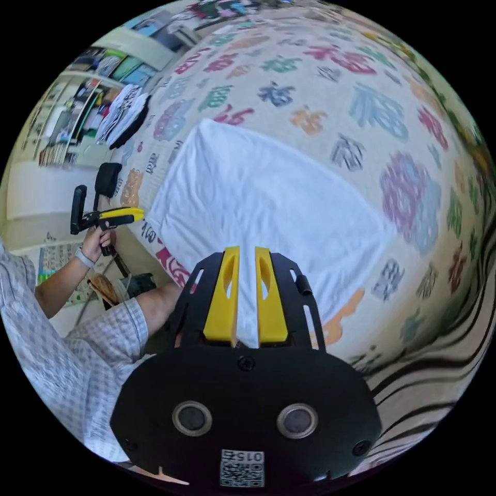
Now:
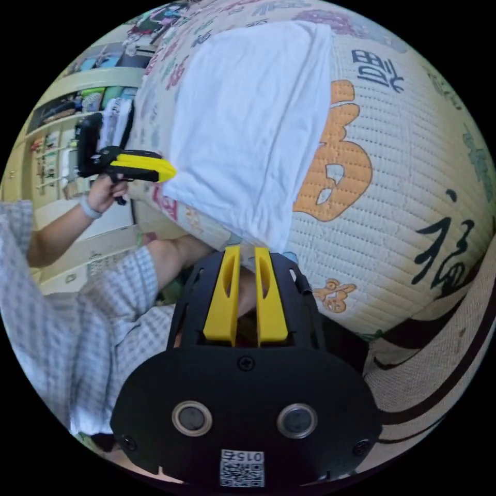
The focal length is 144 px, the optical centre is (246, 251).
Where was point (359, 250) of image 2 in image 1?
hidden
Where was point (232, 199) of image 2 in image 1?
hidden
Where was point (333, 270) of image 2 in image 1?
hidden
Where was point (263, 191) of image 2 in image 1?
hidden
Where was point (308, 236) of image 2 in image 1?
hidden
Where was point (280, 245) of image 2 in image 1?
hidden
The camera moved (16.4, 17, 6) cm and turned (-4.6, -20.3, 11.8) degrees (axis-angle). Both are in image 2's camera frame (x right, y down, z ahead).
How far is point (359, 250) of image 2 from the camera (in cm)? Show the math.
In image 1: hidden, so can't triangulate
Depth ≈ 11.2 cm
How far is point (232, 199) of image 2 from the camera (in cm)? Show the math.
In image 1: hidden, so can't triangulate
Depth ≈ 18.2 cm
